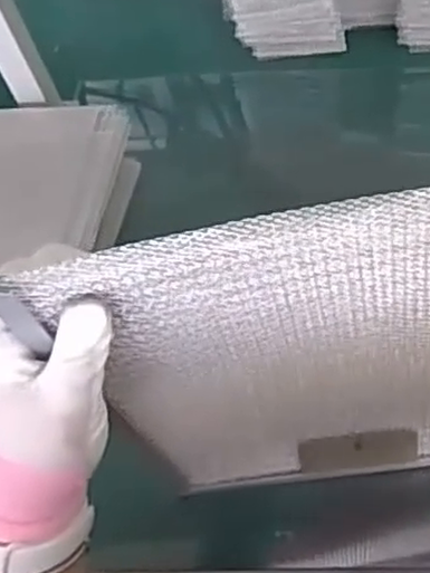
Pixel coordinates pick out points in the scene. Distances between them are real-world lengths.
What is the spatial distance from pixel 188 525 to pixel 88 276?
51.2 centimetres

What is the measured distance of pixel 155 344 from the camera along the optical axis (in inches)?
14.95

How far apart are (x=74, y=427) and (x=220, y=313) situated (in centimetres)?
8.0

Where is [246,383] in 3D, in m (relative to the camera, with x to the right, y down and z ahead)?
(0.019, 0.054, 0.436)

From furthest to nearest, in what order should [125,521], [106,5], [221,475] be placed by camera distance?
[106,5] → [125,521] → [221,475]

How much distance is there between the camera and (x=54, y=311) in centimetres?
33.8

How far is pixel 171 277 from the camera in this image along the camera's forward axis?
0.329 metres

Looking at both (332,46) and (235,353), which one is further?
(332,46)

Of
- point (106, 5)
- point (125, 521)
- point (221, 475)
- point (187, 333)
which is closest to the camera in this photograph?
point (187, 333)

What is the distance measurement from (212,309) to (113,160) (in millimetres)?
377

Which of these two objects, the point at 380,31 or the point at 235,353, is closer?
the point at 235,353

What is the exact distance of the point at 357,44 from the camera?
31.13 inches

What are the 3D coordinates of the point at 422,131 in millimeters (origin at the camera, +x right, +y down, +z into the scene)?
(253, -189, 871)

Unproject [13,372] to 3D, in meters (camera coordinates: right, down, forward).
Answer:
(-0.087, 0.036, 0.349)

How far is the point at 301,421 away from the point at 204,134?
0.741 meters

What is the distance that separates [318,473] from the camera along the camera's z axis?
0.574 metres

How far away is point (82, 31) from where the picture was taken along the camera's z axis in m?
1.035

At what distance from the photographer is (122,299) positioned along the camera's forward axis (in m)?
0.342

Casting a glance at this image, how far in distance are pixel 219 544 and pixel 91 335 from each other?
1.667 ft

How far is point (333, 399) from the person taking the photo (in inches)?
18.30

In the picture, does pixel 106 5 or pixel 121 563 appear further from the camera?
pixel 106 5

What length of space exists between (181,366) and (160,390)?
0.034m

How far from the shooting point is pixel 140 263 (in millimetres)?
318
